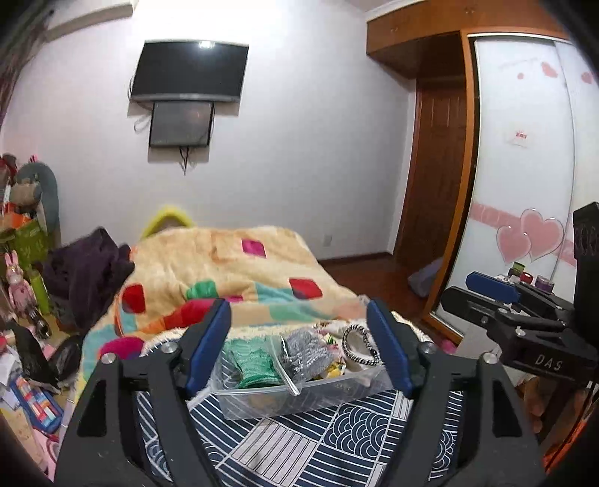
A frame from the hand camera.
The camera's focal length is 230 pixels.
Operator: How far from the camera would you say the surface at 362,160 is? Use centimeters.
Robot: 188.8 centimeters.
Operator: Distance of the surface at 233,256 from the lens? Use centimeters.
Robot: 72.6 centimeters.
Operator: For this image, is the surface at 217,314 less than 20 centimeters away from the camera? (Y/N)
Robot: Y.
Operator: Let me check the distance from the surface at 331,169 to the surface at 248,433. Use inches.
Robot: 71.2 inches.
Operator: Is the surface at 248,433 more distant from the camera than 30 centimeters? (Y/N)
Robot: N.
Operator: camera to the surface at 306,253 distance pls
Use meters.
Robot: 0.921 meters.
